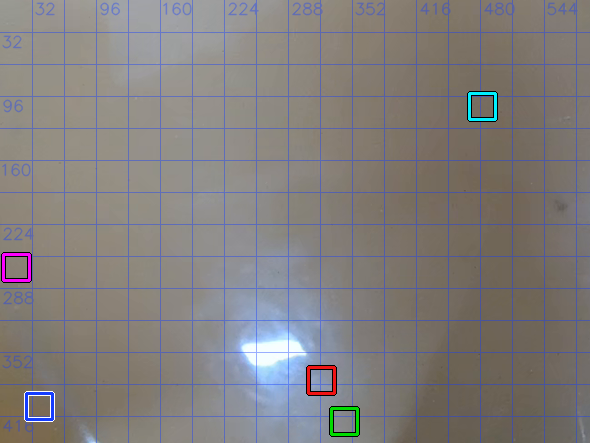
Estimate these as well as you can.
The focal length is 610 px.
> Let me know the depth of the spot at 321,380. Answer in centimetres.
8.9 cm
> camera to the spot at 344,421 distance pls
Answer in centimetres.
9.1 cm
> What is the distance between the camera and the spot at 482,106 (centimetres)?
6.9 cm
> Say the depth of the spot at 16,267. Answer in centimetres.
9.1 cm
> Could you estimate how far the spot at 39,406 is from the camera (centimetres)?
9.9 cm
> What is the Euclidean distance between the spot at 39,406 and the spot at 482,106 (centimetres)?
7.5 cm
